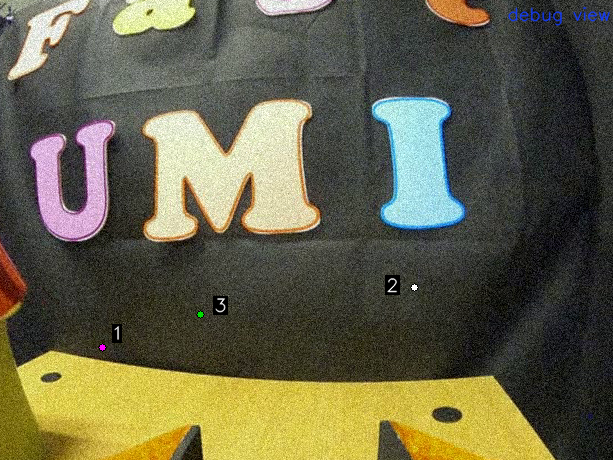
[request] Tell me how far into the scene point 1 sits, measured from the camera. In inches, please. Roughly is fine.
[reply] I'd estimate 29 inches.
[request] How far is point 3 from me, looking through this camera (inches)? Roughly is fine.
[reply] Close to 28 inches.
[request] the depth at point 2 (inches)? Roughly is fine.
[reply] I'd say 27 inches.
